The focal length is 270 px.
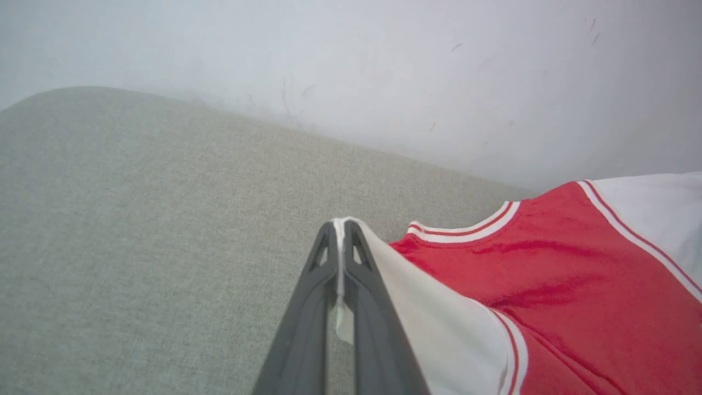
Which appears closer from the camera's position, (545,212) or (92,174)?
(92,174)

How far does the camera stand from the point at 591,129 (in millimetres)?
466

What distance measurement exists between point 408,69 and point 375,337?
1.424 feet

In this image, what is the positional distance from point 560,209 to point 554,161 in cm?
30.3

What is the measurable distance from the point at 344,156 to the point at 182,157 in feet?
0.581

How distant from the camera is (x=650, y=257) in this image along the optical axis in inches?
9.80

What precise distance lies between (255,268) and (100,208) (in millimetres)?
135

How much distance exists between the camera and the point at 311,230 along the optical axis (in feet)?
0.794

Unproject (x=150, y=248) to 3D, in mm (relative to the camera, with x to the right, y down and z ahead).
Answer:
(-146, 43, 198)

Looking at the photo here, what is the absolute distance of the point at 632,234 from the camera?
0.264 metres

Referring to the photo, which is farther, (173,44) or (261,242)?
(173,44)

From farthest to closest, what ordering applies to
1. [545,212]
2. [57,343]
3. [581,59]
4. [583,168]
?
[583,168] > [581,59] > [545,212] > [57,343]

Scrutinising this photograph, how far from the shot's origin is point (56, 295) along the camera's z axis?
163mm

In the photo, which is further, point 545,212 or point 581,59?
point 581,59

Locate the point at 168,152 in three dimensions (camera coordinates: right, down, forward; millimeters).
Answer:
(-182, -38, 272)

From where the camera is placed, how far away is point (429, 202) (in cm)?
31.5

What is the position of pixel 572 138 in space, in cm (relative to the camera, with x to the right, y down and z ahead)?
(40.8, -9.5, 48.3)

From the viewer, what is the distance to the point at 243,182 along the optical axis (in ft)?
0.869

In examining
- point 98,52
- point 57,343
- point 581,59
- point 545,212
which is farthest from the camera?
point 98,52

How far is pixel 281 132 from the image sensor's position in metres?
0.354

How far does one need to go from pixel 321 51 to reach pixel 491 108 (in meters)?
0.297

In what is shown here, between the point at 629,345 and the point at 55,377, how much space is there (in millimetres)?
393

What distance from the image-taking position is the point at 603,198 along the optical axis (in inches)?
11.32
